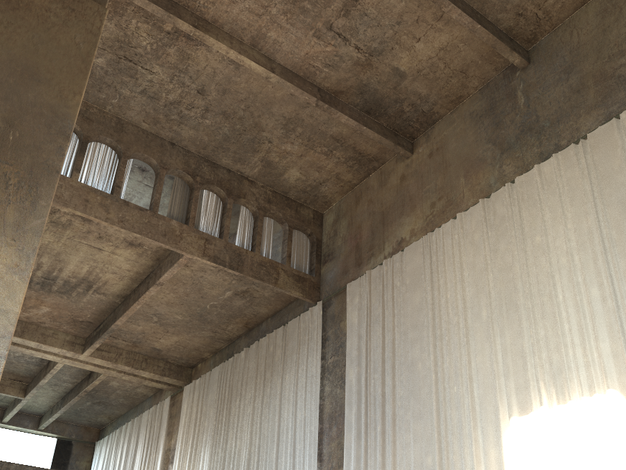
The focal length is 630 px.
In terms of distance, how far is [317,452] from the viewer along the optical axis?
1336cm

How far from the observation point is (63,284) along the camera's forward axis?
16460 millimetres

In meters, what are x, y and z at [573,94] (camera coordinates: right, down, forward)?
(4.48, -2.39, 11.20)

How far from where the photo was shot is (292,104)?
14.0 meters

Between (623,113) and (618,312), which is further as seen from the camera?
(623,113)

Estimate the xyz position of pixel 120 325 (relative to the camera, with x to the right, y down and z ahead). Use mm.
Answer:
(-5276, 2464, 17115)

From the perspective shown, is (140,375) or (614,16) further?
(140,375)

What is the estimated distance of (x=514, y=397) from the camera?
9.45m

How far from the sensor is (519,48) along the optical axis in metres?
12.5

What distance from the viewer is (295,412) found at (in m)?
14.3

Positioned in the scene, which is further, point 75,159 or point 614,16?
point 75,159

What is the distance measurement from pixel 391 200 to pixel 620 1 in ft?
19.0

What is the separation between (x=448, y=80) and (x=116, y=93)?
7019 mm

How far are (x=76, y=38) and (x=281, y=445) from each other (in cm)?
1089

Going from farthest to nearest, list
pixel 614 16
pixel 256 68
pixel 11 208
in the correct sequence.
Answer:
pixel 256 68 > pixel 614 16 > pixel 11 208

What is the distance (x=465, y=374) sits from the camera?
1051 cm

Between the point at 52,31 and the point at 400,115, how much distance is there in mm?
9475

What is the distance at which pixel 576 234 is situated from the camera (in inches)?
382

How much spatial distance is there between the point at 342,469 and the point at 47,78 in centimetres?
967

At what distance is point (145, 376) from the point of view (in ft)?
66.2

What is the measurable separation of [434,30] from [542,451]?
7867 millimetres

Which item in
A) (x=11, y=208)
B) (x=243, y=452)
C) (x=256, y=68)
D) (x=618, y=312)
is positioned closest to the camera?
(x=11, y=208)

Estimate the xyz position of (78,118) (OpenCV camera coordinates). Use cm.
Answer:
(-502, -247, 1389)
